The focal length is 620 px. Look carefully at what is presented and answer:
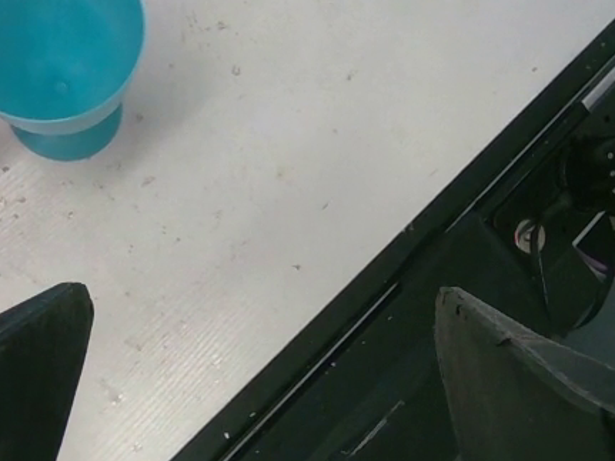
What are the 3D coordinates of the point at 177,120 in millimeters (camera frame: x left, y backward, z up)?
(92, -434, 78)

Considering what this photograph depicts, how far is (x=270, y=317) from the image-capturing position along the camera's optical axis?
456 millimetres

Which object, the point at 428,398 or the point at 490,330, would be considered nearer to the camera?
the point at 490,330

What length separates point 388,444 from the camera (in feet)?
1.583

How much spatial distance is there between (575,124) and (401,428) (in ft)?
0.984

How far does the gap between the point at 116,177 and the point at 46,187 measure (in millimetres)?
46

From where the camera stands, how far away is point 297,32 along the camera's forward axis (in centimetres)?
46.5

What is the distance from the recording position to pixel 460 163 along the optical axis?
510 millimetres

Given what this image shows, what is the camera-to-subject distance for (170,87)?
0.433 meters

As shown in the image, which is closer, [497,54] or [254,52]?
[254,52]

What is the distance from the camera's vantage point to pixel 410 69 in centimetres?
49.6

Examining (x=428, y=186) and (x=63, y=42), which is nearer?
(x=63, y=42)

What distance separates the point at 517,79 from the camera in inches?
20.81

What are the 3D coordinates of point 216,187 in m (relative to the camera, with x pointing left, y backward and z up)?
(0.066, -0.443, 0.031)

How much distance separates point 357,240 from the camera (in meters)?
0.479

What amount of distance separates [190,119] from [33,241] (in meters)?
0.136

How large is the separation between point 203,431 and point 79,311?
1.080 ft

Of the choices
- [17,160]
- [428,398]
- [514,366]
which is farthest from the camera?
[428,398]

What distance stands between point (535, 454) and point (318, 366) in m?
0.387

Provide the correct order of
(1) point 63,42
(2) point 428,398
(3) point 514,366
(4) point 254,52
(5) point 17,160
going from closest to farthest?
(3) point 514,366, (1) point 63,42, (5) point 17,160, (4) point 254,52, (2) point 428,398

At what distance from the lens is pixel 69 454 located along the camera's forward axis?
0.408 m

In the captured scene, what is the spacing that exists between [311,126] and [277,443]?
0.238 metres

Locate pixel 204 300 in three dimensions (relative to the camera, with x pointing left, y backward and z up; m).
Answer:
(0.074, -0.439, -0.050)
